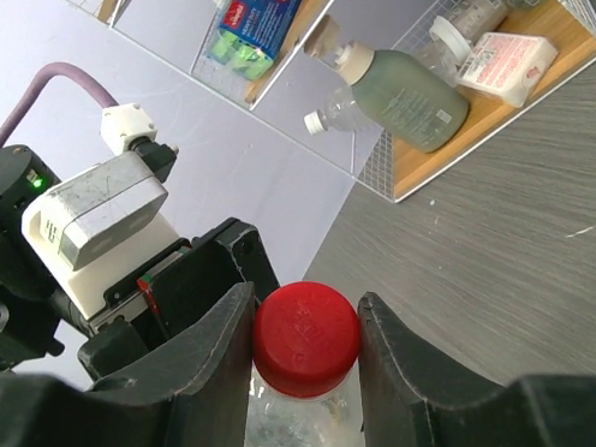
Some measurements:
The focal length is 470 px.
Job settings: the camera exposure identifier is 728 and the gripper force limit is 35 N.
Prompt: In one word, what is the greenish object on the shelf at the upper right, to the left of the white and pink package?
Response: Bottle

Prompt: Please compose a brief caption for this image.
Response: A robotic gripper grasps an item in front of shelves stocked with household goods.

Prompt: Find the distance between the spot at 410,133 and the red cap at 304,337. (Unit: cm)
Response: about 49.1 centimetres

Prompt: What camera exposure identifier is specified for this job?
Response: 728

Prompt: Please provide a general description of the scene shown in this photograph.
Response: A black gripper holds a clear container with a round red top, while another robotic device with a purple cable is visible on the left. Behind them is a tilted view of a grey wood-look surface and a pale wall. Wood-toned shelves with wire sides hold bottles and packaged items.

